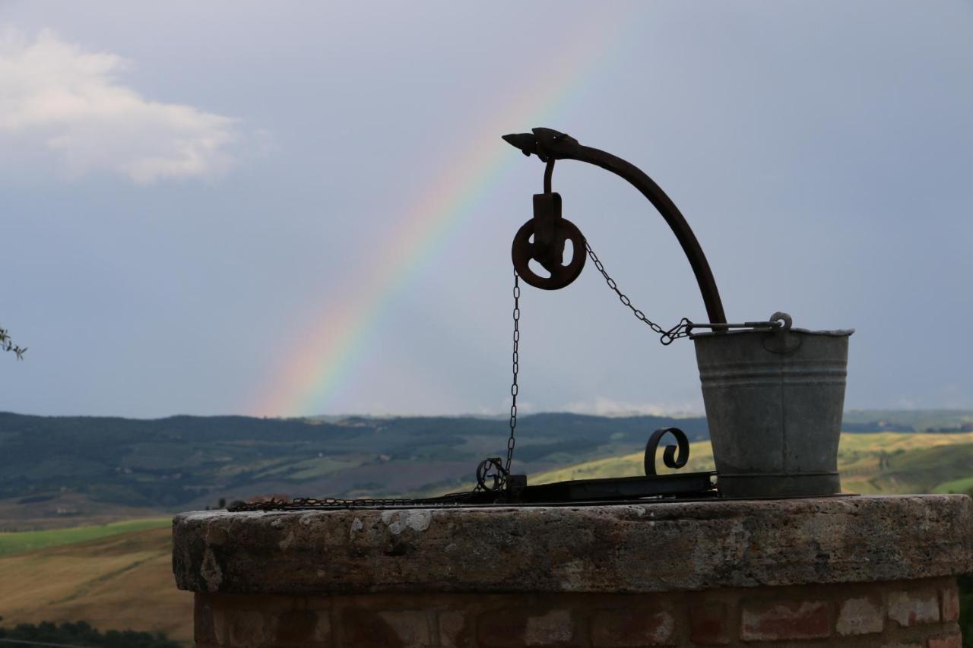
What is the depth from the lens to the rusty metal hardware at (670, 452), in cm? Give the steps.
Opposite edges: (655, 430), (655, 475)
True span across the view ≈ 21.1 cm
Span in pixels = 475 − 430 = 45 px
Focal length ≈ 1100 px
Depth = focal length × true span ÷ span in pixels = 1100 × 21.1 ÷ 45 = 515.8 cm
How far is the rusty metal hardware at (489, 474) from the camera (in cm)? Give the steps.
Opposite edges: (491, 457), (491, 491)
True span across the view ≈ 15.9 cm
Span in pixels = 491 − 457 = 34 px
Depth = focal length × true span ÷ span in pixels = 1100 × 15.9 ÷ 34 = 514.4 cm
